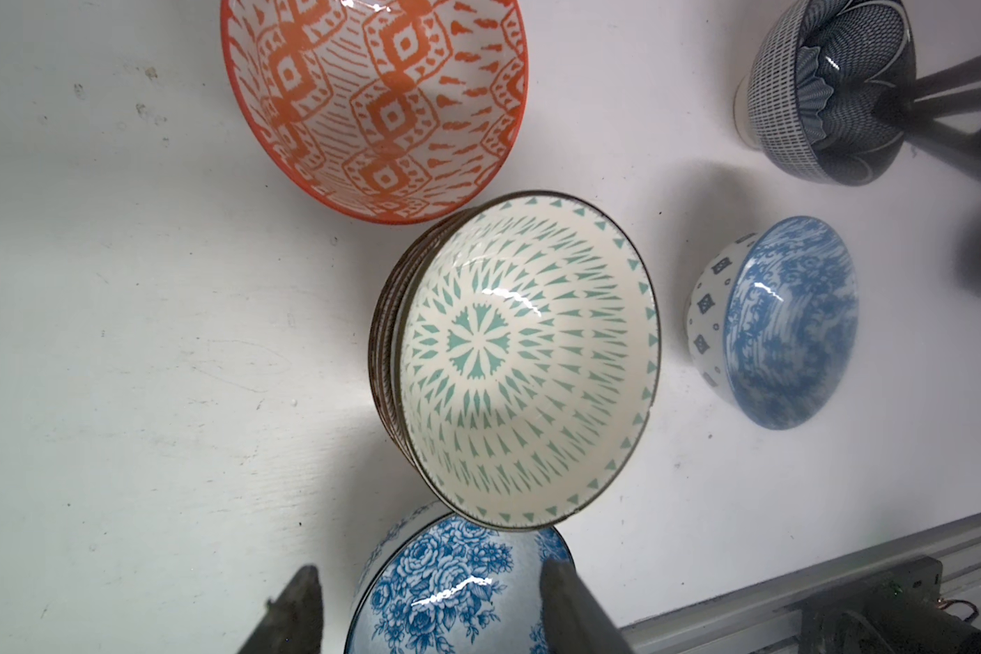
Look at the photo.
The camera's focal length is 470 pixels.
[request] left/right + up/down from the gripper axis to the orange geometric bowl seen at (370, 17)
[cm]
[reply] It's 3.1 cm left and 10.7 cm up in the gripper's frame.
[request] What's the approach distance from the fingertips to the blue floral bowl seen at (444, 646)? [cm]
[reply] Something like 9.1 cm.
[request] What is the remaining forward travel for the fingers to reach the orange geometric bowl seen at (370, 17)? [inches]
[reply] Still 7.2 in.
